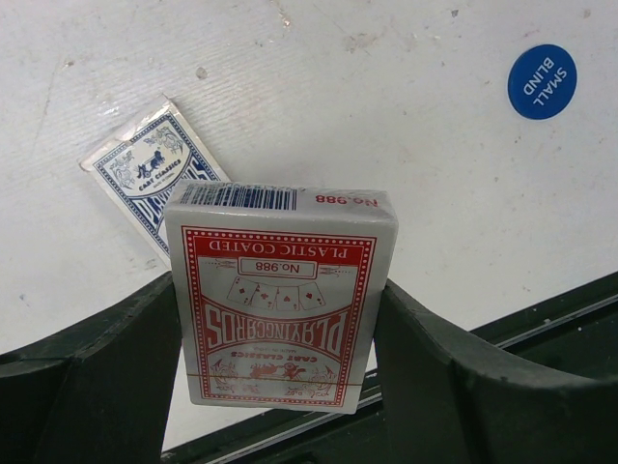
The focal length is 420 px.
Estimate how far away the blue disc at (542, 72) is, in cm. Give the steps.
Actual span: about 4.9 cm
Endpoints: (542, 44), (542, 119)
Span in the image = 119 - 44 = 75 px
Distance from the camera = focal length * actual span / span in the image = 420 * 4.9 / 75 = 27.4 cm
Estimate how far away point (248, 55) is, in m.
0.26
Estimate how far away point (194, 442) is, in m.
0.32
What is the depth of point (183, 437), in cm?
31.3
